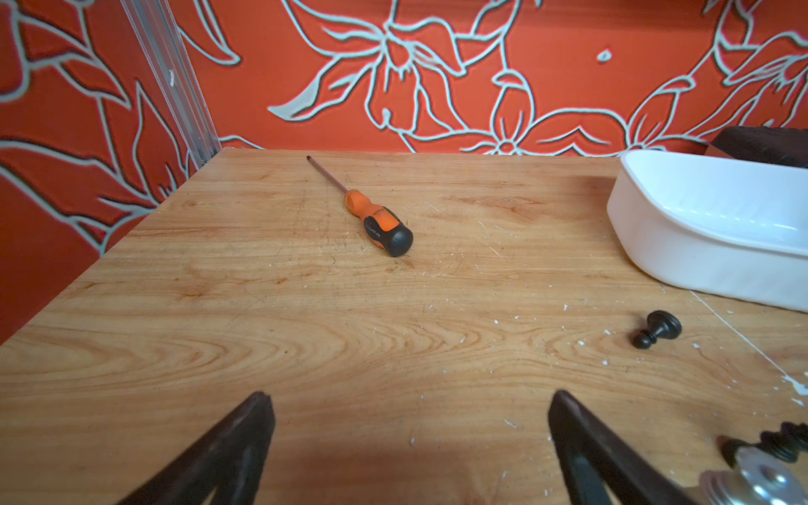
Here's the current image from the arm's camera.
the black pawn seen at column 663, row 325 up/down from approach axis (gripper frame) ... Down 6 centimeters
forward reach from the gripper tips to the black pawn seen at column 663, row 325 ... 10 centimeters
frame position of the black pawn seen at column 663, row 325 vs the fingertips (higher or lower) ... Higher
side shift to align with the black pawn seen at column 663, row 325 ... Right 19 centimeters
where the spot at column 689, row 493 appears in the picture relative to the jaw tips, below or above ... Below
